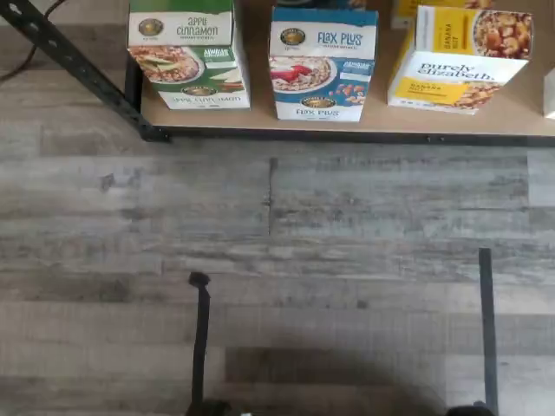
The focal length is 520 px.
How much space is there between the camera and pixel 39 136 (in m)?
0.911

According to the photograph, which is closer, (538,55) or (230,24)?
(230,24)

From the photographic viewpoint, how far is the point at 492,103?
2.616ft

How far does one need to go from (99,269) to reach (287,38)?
0.507 metres

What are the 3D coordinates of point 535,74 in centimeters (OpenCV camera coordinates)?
(38.1, -21.7, 80.1)

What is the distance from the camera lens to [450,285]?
84.0 cm

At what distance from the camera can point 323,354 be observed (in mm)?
841

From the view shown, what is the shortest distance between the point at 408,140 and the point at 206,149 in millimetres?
337

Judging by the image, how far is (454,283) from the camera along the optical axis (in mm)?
840

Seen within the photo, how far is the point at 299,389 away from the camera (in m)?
0.838

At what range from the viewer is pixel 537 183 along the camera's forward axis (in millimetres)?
853

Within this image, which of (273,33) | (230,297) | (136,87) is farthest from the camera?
(230,297)

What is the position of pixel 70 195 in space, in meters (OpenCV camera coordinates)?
(-0.365, -0.038, 0.896)

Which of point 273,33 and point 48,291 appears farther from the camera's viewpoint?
point 48,291

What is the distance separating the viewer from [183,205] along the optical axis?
88.2 centimetres

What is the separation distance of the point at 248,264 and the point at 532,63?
0.541 meters

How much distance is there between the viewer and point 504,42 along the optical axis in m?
0.602

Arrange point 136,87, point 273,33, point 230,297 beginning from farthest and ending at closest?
point 230,297 → point 136,87 → point 273,33

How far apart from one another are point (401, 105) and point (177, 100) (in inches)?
13.18

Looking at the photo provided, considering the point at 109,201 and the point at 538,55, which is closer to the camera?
the point at 538,55

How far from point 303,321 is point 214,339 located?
14.9 cm

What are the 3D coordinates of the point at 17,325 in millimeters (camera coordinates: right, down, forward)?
(-444, 179, 875)

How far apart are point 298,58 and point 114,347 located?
0.557 meters
